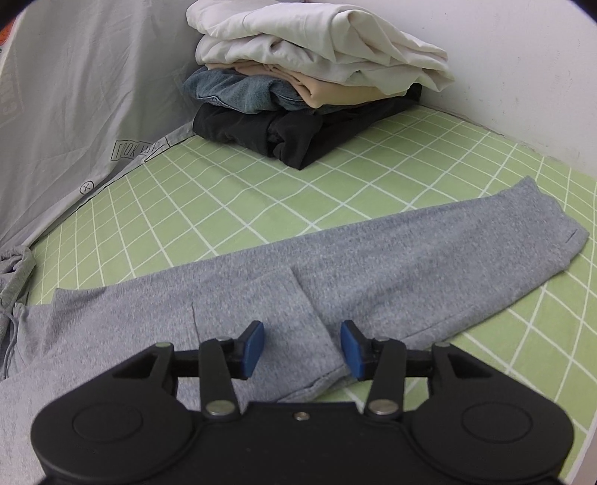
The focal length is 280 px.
What is the distance between the camera and the spot at pixel (x=383, y=323) in centimetres? Roughly is fine. Write numbers in words.
=> sixteen centimetres
What is the distance between the camera and the spot at pixel (x=359, y=239) in centimetres? Roughly is fine. Write numbers in words.
=> twenty-one centimetres
What is the distance between the camera and the spot at pixel (x=241, y=74) in centimetres? Roughly is fine. Write numbers in words.
=> thirty-one centimetres
What is the distance between the camera and the spot at pixel (x=434, y=179) in centimetres? Roughly is fine. Write numbers in words.
=> twenty-five centimetres
